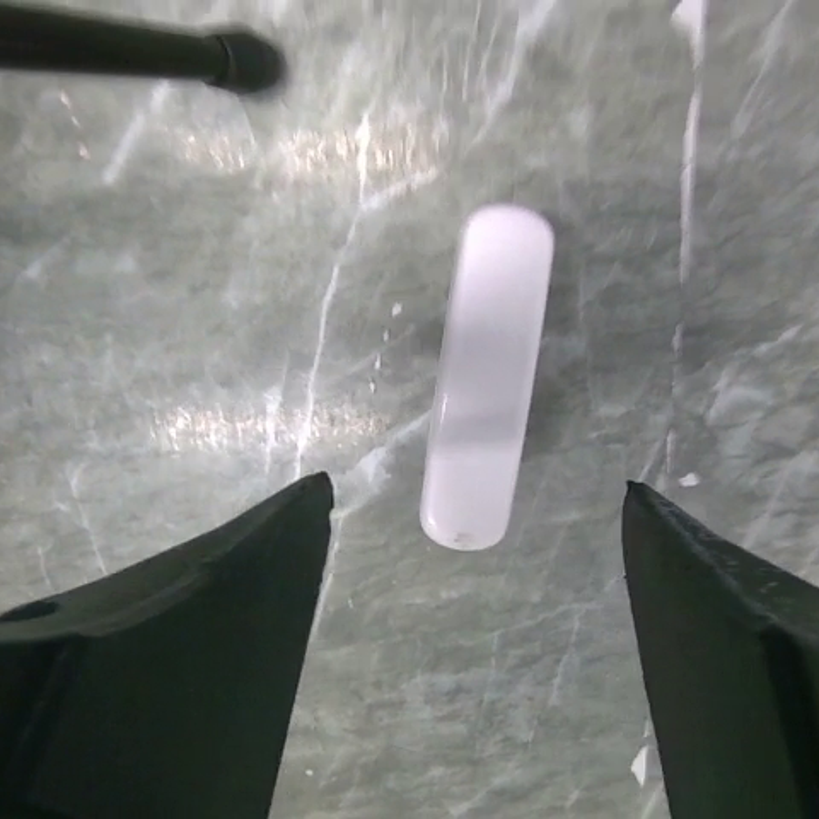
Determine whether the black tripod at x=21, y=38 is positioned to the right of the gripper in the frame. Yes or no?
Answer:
No.
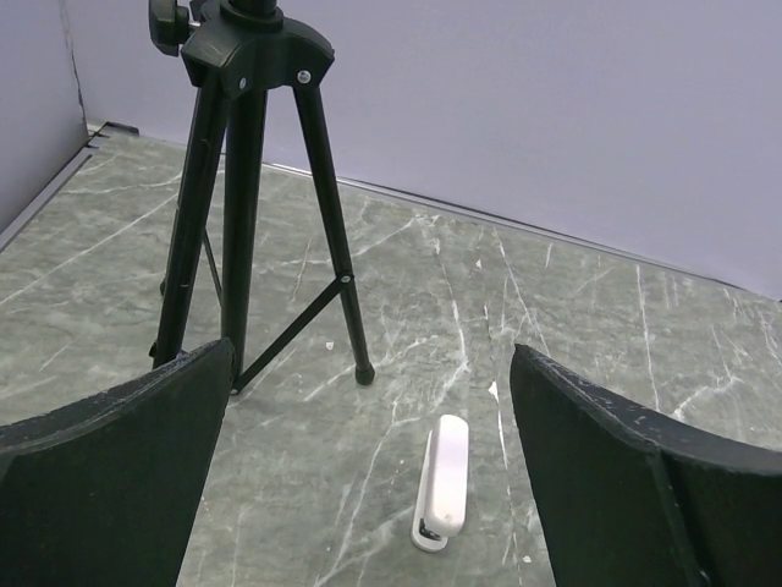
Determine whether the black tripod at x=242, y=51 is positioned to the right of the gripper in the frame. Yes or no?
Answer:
No.
